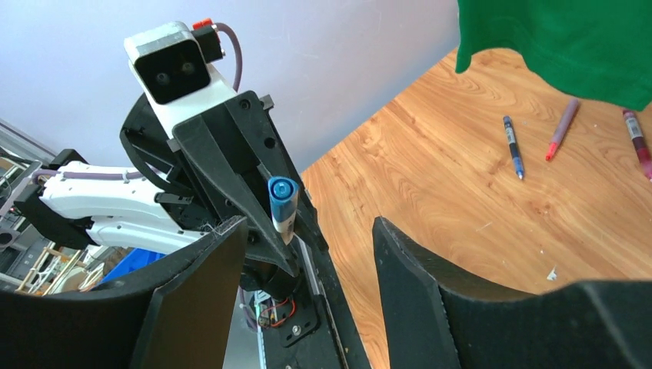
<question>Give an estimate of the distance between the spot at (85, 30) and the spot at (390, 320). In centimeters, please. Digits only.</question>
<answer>69.3</answer>
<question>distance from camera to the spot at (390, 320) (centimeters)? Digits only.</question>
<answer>10.9</answer>
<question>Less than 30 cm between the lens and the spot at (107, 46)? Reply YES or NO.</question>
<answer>NO</answer>
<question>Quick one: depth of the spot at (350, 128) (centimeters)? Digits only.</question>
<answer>77.4</answer>
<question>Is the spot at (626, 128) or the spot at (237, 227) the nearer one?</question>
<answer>spot at (237, 227)</answer>
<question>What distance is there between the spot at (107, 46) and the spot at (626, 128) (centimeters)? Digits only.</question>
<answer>78.1</answer>
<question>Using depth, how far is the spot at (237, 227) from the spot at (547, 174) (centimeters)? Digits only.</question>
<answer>41.8</answer>
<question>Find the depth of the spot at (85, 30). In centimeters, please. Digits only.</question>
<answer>56.0</answer>
